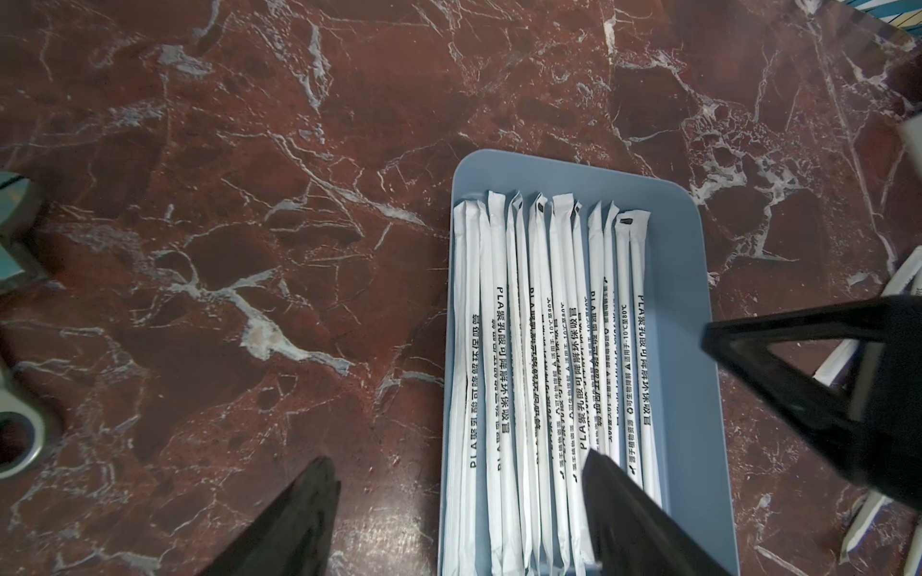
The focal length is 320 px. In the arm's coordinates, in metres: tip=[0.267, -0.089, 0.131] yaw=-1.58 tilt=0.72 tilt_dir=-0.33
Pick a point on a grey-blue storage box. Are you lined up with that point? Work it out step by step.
Grey-blue storage box: at (507, 173)
Where the gripper would land if lowered vertically: (412, 411)
Gap right in the image ≈ 0.058 m
Gap up in the image ≈ 0.147 m
Image right, in the arm's axes = (cos(yaw), sin(yaw)) = (cos(-1.58), sin(-1.58)) = (-0.009, -1.000)
Image up, in the arm's axes = (-sin(yaw), cos(yaw)) = (1.000, -0.009)
Move = gap right * image right + gap up * image up = 0.058 * (-0.009, -1.000) + 0.147 * (1.000, -0.009) = (0.146, -0.059) m
Goal = tip + move = (0.267, -0.089) + (0.146, -0.059) = (0.413, -0.148) m
Length of the move = sqrt(0.146^2 + (-0.059)^2) = 0.157 m
Lined up (within 0.02 m)? 0.157 >= 0.02, so no
